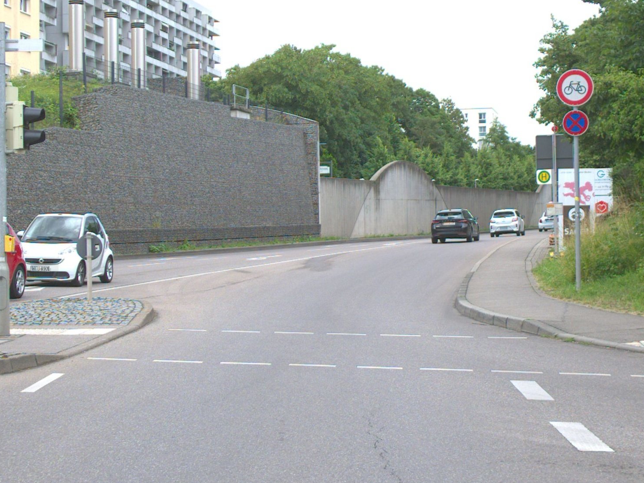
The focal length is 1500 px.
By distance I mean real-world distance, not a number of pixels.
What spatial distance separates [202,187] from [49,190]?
13.8 metres

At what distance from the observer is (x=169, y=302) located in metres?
24.3

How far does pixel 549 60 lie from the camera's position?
151 ft

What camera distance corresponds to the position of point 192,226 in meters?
58.4

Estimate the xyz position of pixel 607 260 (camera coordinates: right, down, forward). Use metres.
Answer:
(5.12, 0.34, 27.00)

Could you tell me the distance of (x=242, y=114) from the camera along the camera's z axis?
6640cm

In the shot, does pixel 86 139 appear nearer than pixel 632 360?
No

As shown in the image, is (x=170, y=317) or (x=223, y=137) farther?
(x=223, y=137)

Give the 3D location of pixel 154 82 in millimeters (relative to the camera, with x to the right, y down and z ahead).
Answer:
(-7177, -6771, 63950)

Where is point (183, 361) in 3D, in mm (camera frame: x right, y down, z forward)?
(-1414, 1221, 15230)

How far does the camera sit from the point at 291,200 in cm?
7098

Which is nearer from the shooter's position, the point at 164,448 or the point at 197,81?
the point at 164,448

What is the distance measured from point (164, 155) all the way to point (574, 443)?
156ft

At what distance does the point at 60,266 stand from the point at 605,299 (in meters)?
12.1

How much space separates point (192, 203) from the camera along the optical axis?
5949 centimetres

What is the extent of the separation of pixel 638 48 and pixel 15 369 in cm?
2056

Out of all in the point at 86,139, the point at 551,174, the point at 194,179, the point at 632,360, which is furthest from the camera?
the point at 194,179

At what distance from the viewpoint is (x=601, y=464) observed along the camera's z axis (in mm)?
9667

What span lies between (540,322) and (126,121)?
1415 inches

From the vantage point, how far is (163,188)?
186ft

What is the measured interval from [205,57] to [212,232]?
1237cm

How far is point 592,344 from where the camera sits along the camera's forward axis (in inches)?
726

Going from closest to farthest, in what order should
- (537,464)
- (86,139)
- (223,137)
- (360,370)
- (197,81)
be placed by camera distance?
1. (537,464)
2. (360,370)
3. (86,139)
4. (223,137)
5. (197,81)
